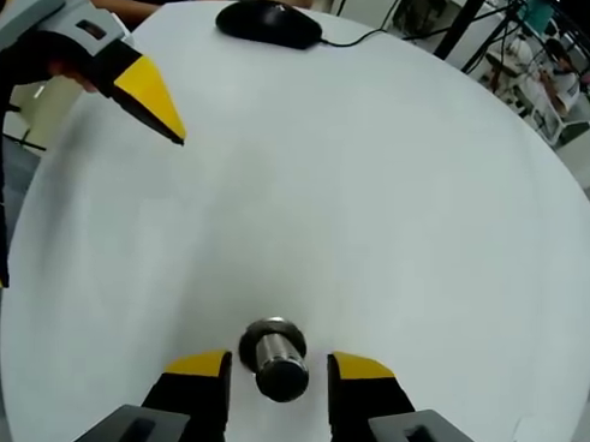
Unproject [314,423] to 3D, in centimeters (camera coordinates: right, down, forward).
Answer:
(1.6, 12.8, 12.6)

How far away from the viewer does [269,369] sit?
7.6cm

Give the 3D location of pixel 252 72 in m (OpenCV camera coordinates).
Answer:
(-0.034, -0.133, 0.198)

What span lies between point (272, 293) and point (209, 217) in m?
0.06

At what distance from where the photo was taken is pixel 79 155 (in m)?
0.15

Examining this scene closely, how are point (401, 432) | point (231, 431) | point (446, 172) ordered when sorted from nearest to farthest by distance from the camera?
point (401, 432) → point (231, 431) → point (446, 172)

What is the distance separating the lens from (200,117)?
176 mm

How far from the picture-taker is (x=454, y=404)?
0.14 m

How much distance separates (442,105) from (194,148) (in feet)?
0.84

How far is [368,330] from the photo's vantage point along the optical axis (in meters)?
0.15

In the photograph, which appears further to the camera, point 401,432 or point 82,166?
point 82,166

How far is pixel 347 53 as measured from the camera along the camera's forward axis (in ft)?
0.75

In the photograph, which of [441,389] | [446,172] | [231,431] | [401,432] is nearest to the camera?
[401,432]

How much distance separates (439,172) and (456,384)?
0.18m

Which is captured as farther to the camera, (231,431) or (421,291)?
(421,291)

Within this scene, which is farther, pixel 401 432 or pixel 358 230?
pixel 358 230

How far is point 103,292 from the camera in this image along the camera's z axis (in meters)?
0.13

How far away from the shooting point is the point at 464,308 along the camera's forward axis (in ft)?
0.54

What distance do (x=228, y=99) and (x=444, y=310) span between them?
234 millimetres

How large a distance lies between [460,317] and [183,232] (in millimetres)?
216

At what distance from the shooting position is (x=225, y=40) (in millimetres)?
211

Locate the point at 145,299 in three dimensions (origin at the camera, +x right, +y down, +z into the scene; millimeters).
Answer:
(-92, 48, 133)

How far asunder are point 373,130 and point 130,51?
0.593 ft
